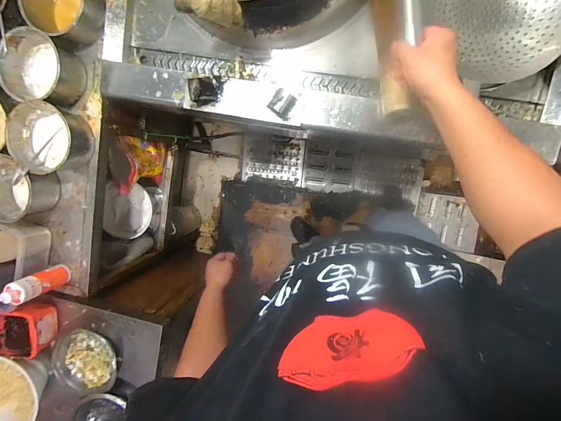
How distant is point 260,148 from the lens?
1.461 metres

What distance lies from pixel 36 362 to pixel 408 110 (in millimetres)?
1144

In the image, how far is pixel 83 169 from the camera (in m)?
0.749

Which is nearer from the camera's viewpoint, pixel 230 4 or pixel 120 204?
pixel 230 4

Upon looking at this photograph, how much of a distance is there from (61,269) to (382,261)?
80.3 centimetres

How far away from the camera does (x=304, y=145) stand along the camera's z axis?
1439mm

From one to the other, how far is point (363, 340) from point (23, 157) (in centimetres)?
84.0

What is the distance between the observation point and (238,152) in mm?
1506

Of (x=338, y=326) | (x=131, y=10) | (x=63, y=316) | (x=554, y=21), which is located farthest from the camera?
(x=63, y=316)

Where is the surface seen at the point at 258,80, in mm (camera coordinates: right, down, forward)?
(-51, -301, 704)

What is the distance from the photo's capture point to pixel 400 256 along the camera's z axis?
39.5 centimetres

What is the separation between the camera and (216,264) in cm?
71.6

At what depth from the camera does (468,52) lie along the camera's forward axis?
62.5cm

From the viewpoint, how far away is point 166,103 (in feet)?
2.315

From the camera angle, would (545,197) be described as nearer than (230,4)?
Yes

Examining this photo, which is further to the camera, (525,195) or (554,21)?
(554,21)

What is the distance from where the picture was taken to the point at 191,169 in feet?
5.049

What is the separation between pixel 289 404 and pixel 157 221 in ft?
3.451

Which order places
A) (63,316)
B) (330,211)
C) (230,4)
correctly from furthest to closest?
(330,211), (63,316), (230,4)

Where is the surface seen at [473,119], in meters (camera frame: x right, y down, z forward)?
(0.240, -0.114, 0.378)

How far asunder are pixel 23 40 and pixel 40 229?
0.444 meters

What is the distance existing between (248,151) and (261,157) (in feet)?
0.254

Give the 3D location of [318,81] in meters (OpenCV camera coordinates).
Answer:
(0.086, -0.296, 0.698)
